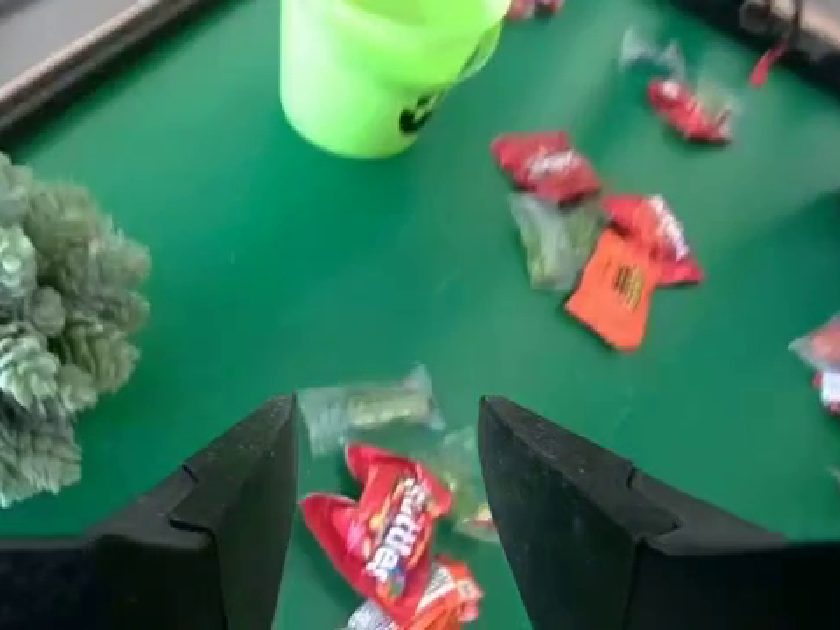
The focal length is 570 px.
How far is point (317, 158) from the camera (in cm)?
40.1
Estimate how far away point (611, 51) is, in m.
0.548
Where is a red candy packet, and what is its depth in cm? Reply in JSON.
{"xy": [371, 532], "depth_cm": 26.6}
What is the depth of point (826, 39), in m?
0.627
